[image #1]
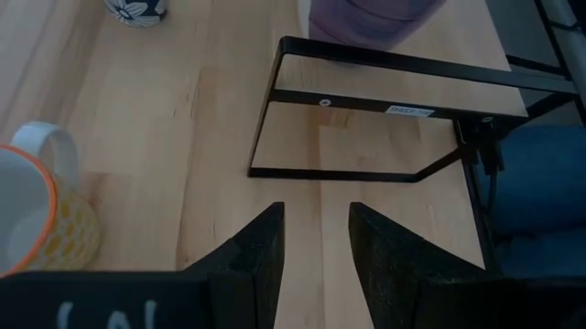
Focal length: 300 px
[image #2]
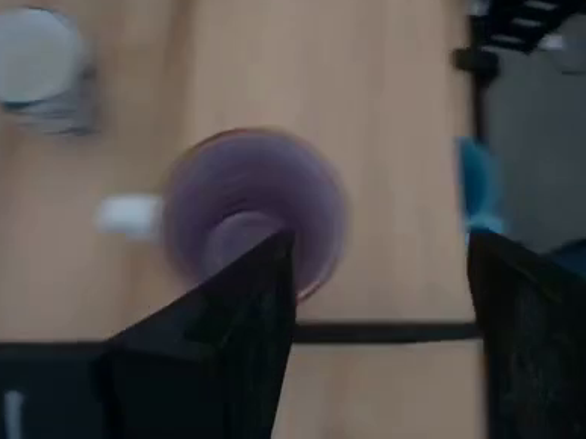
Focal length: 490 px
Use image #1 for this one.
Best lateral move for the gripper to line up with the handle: left.
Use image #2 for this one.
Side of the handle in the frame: left.
